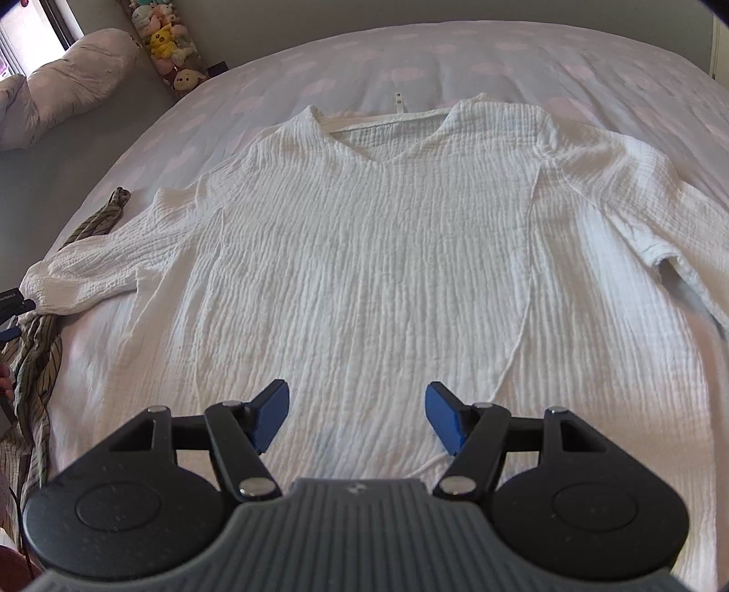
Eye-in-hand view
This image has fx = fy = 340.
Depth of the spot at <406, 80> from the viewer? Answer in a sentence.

The depth is 0.439 meters.

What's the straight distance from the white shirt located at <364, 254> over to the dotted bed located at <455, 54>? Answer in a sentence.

I'd say 0.517 meters.

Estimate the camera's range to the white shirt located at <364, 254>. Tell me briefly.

About 0.255 meters from the camera.

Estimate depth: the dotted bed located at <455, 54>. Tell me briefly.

0.487 meters, roughly.

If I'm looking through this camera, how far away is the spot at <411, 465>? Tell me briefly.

About 0.167 meters.

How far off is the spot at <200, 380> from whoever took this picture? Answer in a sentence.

The camera is 0.228 meters from the spot at <200, 380>.

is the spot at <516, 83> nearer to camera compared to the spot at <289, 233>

no

